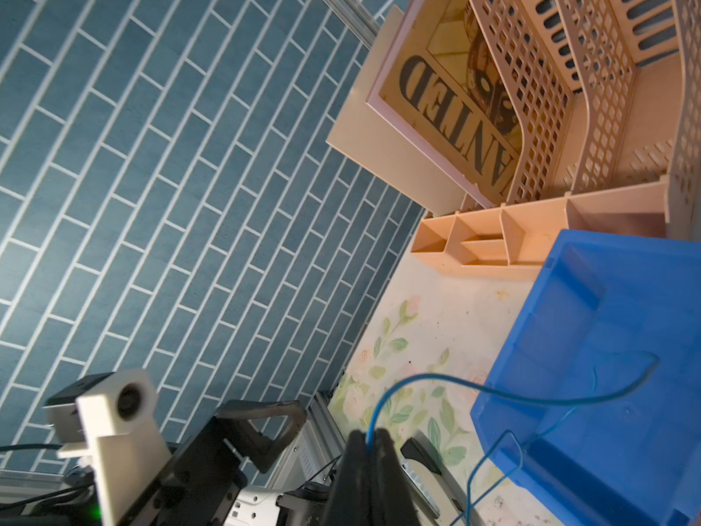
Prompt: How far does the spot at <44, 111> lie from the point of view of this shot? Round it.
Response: 46 cm.

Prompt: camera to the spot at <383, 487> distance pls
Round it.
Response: 7 cm.

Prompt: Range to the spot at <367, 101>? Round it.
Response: 34 cm.

